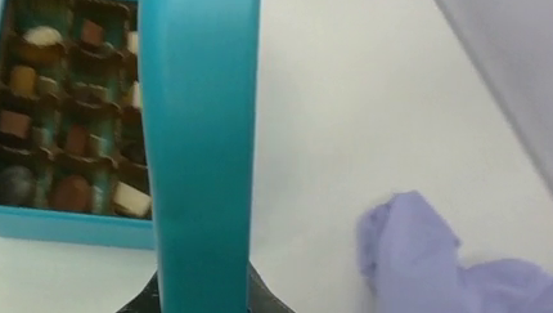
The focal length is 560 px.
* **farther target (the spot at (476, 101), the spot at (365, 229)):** The spot at (476, 101).
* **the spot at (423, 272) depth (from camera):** 388 mm.
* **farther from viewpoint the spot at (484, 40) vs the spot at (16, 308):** The spot at (484, 40).
